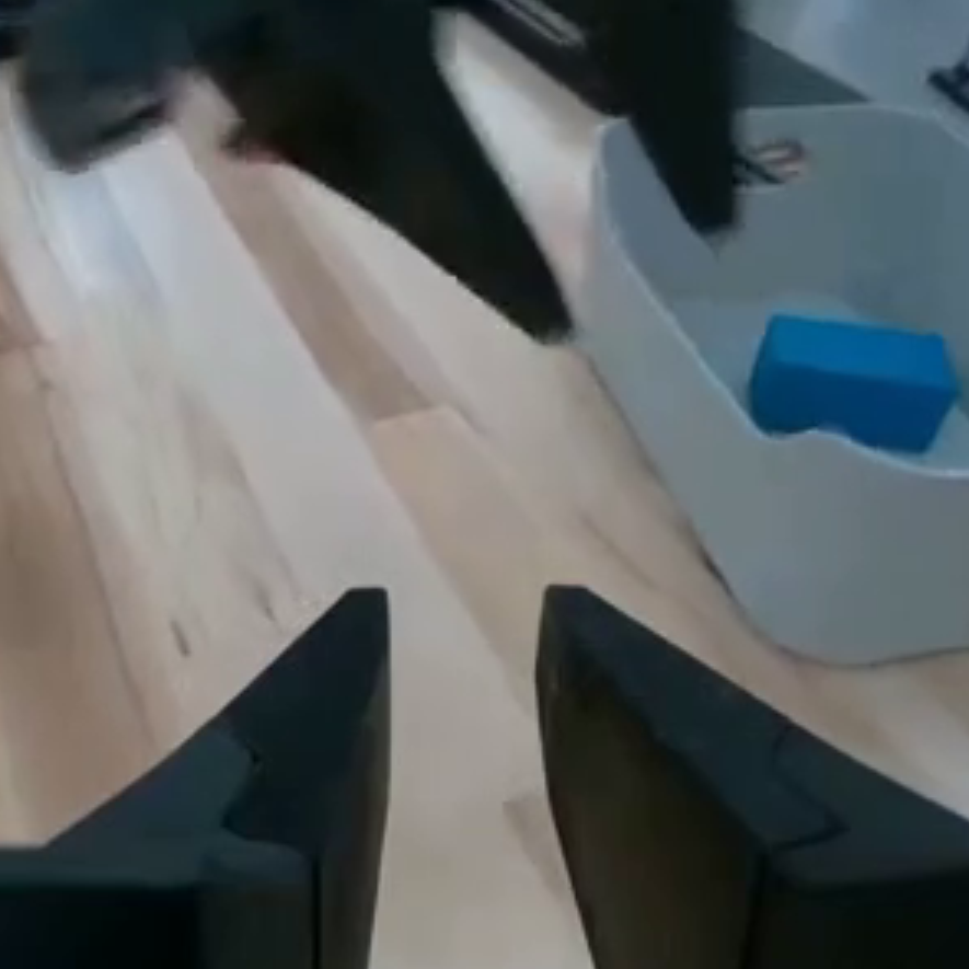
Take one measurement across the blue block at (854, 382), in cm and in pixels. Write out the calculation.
Actual size ≈ 6.5 cm
Edges: (753, 366), (957, 400)
Size in the image = √((957 − 753)² + (400 − 366)²) = 207 px
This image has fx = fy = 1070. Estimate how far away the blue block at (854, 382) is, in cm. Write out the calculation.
Distance = focal length × actual size / size in the image = 1070 × 6.5 / 207 = 33.6 cm
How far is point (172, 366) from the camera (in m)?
0.398
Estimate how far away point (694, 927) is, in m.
0.068
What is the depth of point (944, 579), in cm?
27.7
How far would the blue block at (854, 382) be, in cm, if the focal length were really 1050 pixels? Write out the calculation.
Distance = focal length × actual size / size in the image = 1050 × 6.5 / 207 = 33.0 cm
